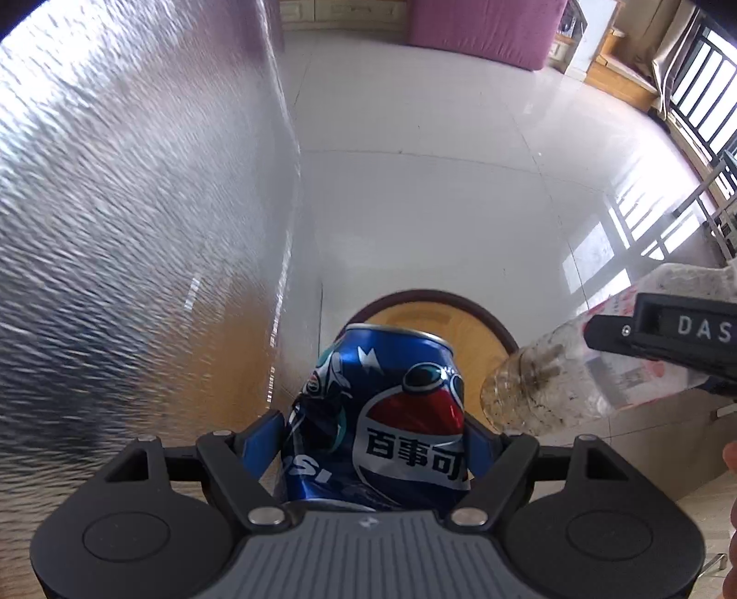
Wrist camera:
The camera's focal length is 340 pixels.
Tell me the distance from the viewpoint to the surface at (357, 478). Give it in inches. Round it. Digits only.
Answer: 4
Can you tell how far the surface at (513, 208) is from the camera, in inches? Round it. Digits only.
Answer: 33
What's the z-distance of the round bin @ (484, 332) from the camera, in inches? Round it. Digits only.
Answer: 16
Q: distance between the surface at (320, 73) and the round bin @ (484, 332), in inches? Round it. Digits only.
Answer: 49
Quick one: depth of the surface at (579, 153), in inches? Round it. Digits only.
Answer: 39
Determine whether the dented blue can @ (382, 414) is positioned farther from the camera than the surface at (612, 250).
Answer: no
